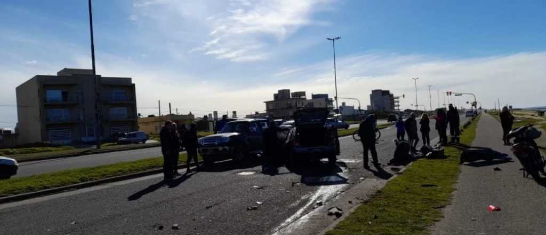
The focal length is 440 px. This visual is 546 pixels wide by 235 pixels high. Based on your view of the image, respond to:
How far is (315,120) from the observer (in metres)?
15.5

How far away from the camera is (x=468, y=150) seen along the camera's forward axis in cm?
1309

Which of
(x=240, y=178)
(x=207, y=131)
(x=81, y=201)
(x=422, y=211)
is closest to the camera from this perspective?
(x=422, y=211)

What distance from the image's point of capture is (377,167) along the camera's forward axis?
13.5 meters

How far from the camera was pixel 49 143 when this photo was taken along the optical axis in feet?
167

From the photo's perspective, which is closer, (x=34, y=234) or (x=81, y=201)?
(x=34, y=234)

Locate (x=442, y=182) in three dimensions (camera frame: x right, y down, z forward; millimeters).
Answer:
(3690, 1408, 9656)

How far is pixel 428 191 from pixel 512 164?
440cm

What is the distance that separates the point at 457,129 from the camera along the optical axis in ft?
69.7

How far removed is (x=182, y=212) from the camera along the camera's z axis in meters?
8.01

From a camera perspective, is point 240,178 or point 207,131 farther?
point 207,131

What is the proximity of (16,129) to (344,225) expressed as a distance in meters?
75.7

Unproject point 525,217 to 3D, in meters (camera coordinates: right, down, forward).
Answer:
(3.53, 1.39, 6.21)

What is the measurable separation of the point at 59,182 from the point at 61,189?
702 millimetres

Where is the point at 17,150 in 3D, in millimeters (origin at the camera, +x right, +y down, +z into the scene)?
(-21853, 2854, 38062)

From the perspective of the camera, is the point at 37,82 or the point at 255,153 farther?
the point at 37,82

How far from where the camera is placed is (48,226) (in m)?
7.43

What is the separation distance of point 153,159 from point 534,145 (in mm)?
13489

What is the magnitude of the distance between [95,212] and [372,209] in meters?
5.14

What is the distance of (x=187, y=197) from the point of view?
9523 millimetres

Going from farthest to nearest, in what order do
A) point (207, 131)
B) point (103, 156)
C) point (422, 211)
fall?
1. point (207, 131)
2. point (103, 156)
3. point (422, 211)

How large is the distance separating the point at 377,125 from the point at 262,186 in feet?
151

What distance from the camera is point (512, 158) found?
12.8m
